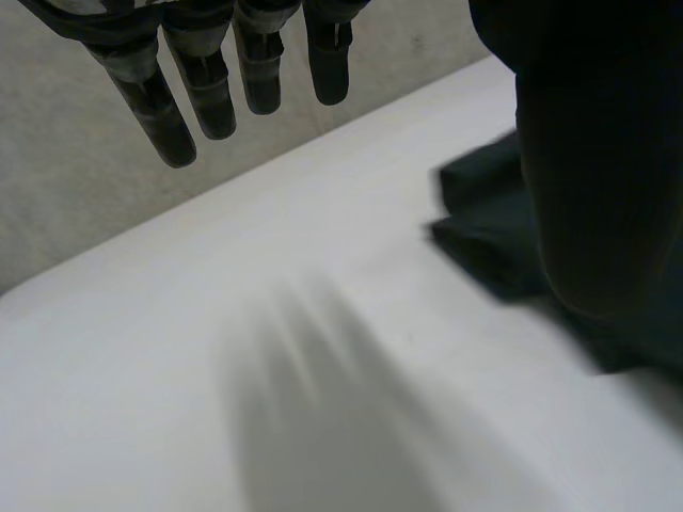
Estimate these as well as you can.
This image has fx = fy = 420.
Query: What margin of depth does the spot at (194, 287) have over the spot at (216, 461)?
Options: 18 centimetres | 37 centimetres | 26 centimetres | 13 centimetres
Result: 18 centimetres
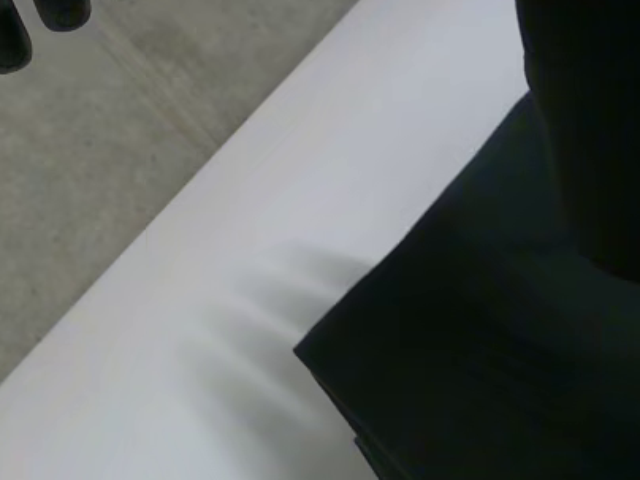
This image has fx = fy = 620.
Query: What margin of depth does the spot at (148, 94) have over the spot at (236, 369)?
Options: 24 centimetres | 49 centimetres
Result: 24 centimetres
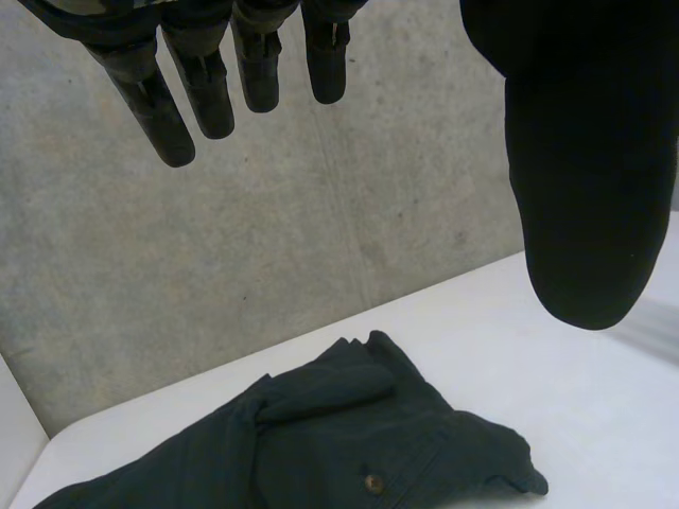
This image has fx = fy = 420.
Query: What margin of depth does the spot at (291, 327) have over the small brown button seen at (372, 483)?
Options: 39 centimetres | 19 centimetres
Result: 39 centimetres
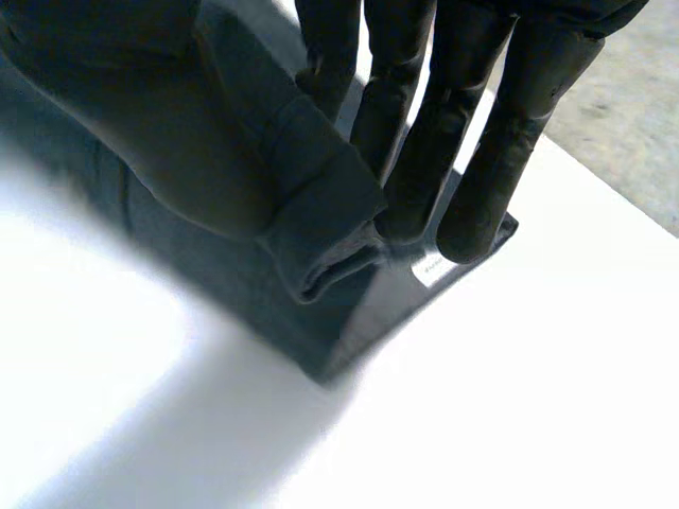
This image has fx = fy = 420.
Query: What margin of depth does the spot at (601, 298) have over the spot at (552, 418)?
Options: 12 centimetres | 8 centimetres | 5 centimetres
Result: 12 centimetres
